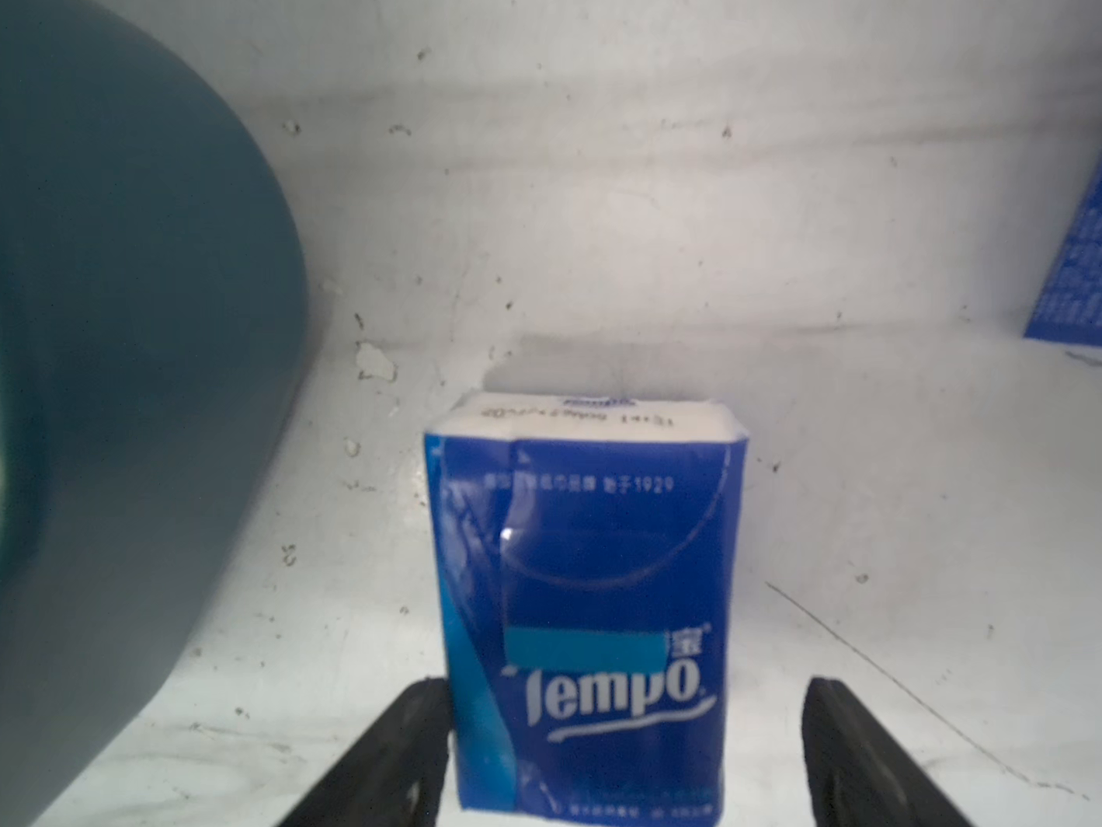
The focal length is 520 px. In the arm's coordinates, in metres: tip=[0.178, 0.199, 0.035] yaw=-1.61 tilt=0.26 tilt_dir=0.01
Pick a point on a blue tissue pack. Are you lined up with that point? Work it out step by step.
Blue tissue pack: at (589, 607)
Going straight down, the gripper lands at: (633, 710)
Error right in the image: about -0.007 m
Error up in the image: about 0.024 m
Image right, in the arm's axes = (cos(yaw), sin(yaw)) = (cos(-1.61), sin(-1.61)) = (-0.039, -0.999)
Image up, in the arm's axes = (-sin(yaw), cos(yaw)) = (0.999, -0.039)
Move = error right * image right + error up * image up = -0.007 * (-0.039, -0.999) + 0.024 * (0.999, -0.039) = (0.024, 0.006) m
Goal = tip + move = (0.178, 0.199) + (0.024, 0.006) = (0.202, 0.205) m
Length of the move = sqrt(0.024^2 + 0.006^2) = 0.025 m
Lined up (within 0.02 m)? 0.025 >= 0.02, so no
